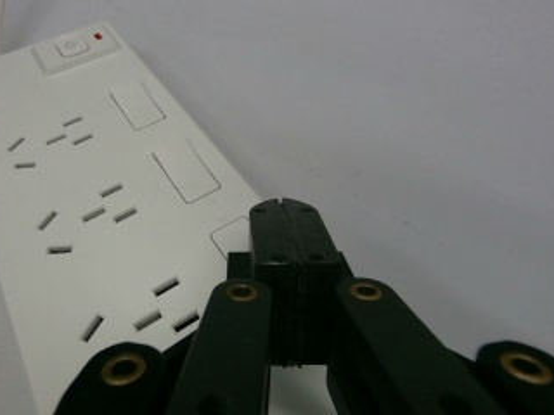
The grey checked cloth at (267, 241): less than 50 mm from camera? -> grey checked cloth not visible
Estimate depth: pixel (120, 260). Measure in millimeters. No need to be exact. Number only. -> 114
